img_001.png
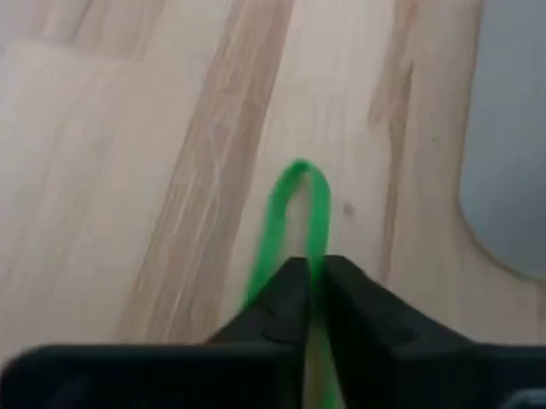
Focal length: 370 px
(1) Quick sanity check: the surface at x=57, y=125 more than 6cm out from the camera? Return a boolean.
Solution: True
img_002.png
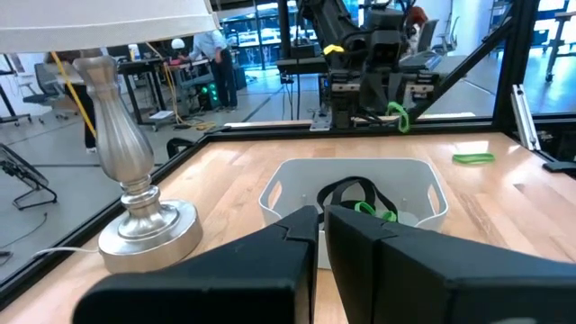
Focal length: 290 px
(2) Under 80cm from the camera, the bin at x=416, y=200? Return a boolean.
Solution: True
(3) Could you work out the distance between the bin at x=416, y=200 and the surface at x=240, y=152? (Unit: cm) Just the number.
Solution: 43.5
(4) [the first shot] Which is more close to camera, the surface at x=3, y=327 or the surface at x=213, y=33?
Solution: surface at x=3, y=327
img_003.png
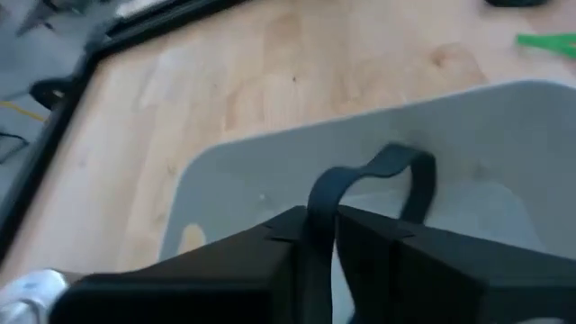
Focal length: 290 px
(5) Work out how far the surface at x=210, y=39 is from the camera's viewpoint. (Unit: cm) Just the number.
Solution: 38.8
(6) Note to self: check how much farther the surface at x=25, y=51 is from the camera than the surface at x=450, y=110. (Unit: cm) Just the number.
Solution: 307.3
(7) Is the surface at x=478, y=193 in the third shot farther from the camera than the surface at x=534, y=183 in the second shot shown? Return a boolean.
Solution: False
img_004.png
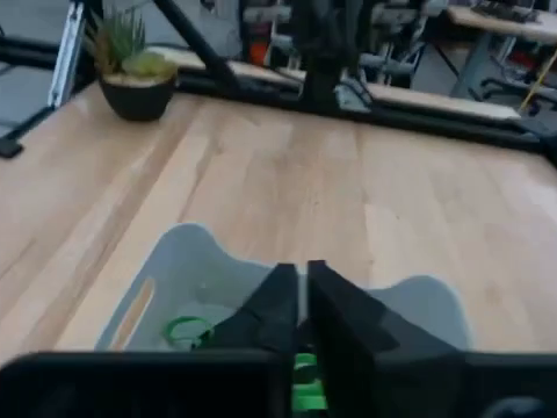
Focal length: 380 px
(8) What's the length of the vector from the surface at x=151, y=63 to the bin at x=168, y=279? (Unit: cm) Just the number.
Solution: 33.6
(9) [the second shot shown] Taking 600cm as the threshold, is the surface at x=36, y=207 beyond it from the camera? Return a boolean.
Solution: False
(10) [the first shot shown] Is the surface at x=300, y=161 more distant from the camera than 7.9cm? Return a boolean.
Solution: True
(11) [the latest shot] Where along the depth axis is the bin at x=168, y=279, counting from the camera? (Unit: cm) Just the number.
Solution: 25.1
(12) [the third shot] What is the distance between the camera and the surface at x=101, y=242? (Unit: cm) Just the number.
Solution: 27.7
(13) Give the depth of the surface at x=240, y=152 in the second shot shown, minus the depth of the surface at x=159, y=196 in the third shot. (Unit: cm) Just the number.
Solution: 42.5
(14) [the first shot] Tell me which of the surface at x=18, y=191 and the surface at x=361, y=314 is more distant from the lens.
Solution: surface at x=18, y=191
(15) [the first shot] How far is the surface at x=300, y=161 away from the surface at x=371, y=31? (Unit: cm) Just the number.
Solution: 5.9
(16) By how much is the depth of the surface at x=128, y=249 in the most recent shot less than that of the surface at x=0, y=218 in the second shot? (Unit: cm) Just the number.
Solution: 191.2
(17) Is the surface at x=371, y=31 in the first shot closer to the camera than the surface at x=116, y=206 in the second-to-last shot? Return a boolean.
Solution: True
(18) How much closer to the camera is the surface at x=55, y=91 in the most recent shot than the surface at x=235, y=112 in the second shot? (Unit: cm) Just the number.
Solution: 329.1
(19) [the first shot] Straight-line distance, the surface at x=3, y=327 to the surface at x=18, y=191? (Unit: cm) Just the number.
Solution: 4.0
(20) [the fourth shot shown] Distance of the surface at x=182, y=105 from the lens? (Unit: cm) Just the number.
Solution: 55.4
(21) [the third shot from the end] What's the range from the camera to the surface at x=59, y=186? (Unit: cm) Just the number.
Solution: 269.1
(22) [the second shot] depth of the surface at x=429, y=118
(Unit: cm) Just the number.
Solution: 74.5
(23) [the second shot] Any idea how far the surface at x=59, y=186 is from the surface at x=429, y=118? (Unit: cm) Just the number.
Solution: 319.2
